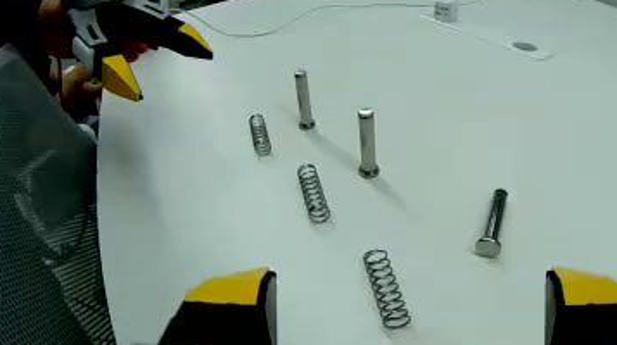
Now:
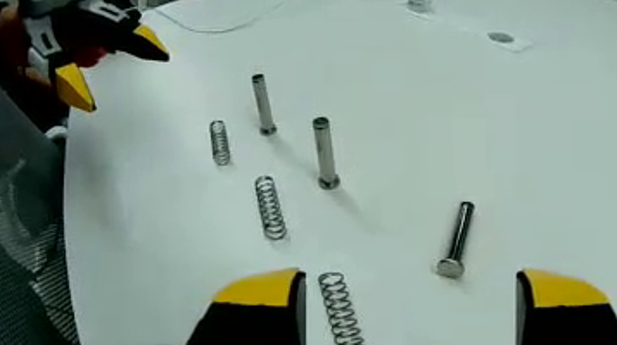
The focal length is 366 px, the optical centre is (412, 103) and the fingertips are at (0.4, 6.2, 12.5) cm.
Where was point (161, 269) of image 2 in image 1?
[199, 251]
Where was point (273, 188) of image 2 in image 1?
[316, 176]
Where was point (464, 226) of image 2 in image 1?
[498, 211]
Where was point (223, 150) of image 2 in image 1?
[264, 142]
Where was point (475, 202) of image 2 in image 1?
[508, 190]
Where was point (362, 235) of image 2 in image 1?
[401, 220]
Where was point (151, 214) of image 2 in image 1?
[189, 200]
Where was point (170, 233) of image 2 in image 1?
[209, 217]
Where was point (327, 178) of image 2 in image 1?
[367, 168]
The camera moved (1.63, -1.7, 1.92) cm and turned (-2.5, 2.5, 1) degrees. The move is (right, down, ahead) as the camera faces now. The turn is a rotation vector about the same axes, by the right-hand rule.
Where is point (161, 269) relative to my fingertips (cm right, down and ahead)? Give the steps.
Same point in image 1: (199, 251)
Lens distortion: too large to triangulate
Depth by eye ≈ 18.4 cm
Right of the camera ≈ -16.9 cm
Down from the camera ≈ 11.2 cm
From the fingertips = (right, down, depth) - fingertips = (-16.9, 11.2, 18.4) - (0.4, 6.2, 12.5) = (-17.3, 5.0, 5.9) cm
Would the fingertips close on that exact spot? no
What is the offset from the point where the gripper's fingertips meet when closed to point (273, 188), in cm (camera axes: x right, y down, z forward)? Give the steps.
Same point in image 1: (316, 176)
Lens distortion: too large to triangulate
Depth by eye ≈ 25.4 cm
Right of the camera ≈ -10.4 cm
Down from the camera ≈ 6.3 cm
From the fingertips = (right, down, depth) - fingertips = (-10.4, 6.3, 25.4) - (0.4, 6.2, 12.5) = (-10.8, 0.1, 12.9) cm
Would the fingertips close on that exact spot? no
